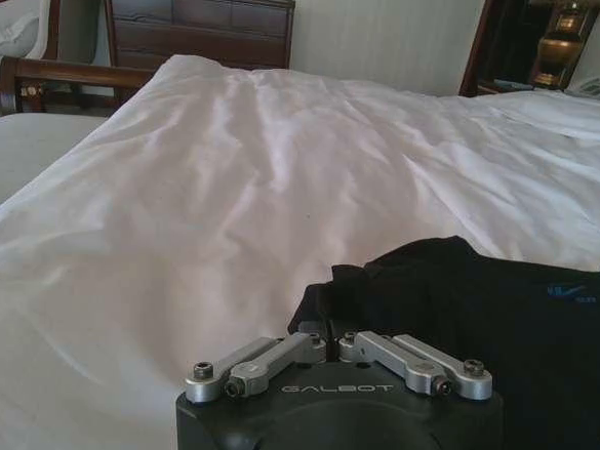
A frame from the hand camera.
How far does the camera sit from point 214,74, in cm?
Approx. 112.2 cm.
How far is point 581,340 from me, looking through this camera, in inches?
Approx. 11.0 in.
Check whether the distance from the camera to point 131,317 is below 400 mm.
Yep.
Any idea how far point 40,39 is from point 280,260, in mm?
Approx. 2549 mm.
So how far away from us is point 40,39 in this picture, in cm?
Approx. 220.9 cm.
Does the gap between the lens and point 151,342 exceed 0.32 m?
Nope.
